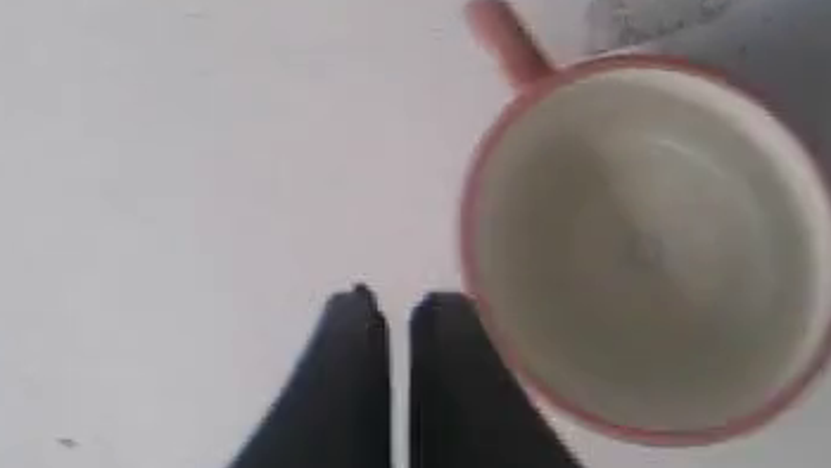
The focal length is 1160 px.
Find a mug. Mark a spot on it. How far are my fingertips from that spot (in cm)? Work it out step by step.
Where the fingertips would meet: pixel (396, 380), depth ≈ 12.0 cm
Mug: pixel (656, 262), depth ≈ 31.4 cm
Ahead = object depth - fingertip depth = 31.4 - 12.0 = 19.4 cm
Right of the fingertips ≈ 7.2 cm
Down from the fingertips ≈ 2.0 cm
Straight-line distance = √(ahead² + right² + down²) = √(19.4² + 7.2² + 2.0²) = 20.8 cm
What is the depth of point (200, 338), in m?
0.361
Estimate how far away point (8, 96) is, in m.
0.394
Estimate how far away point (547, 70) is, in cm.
34.9
